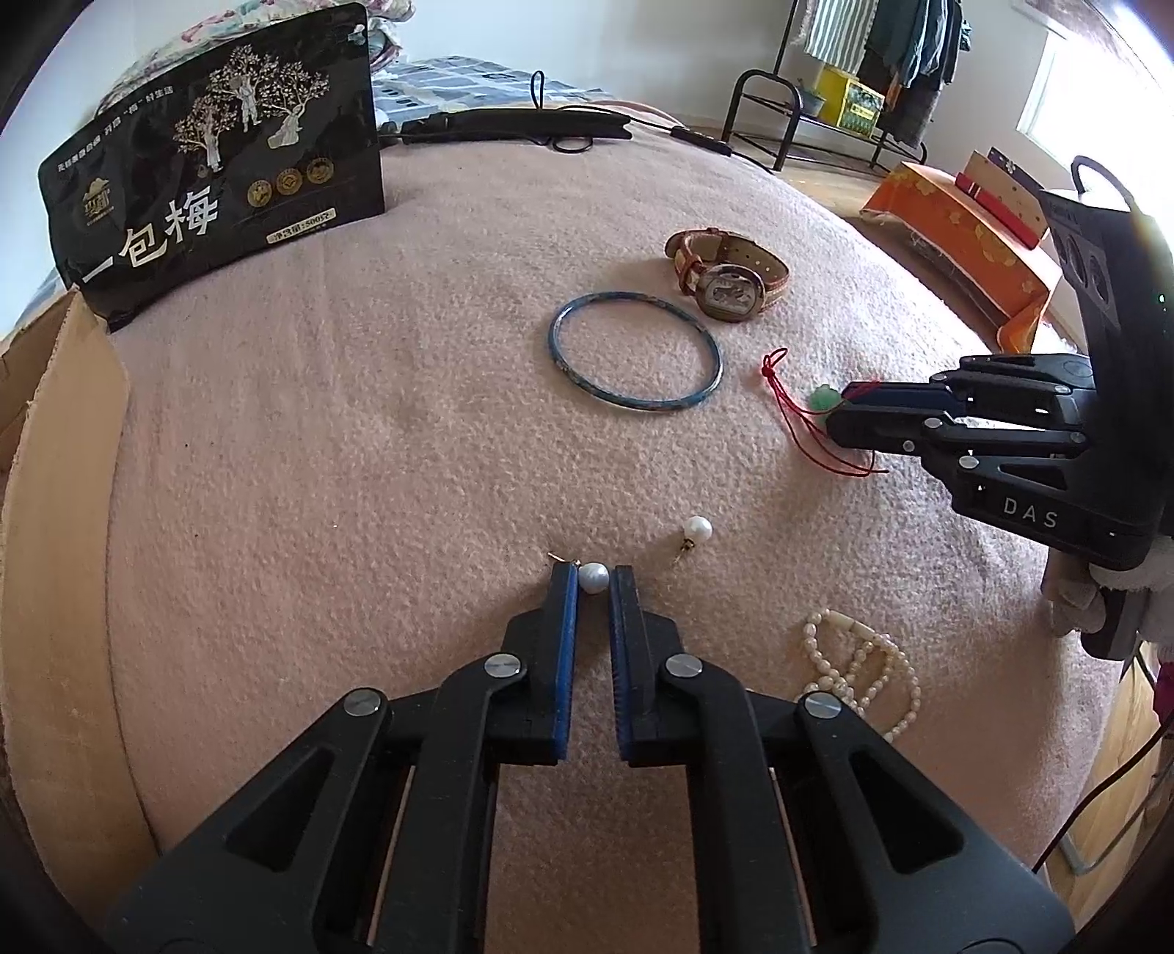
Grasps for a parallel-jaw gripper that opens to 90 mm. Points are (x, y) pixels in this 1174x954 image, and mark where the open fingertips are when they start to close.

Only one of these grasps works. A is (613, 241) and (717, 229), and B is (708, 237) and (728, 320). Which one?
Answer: B

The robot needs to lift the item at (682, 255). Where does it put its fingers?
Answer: [[646, 245], [801, 308]]

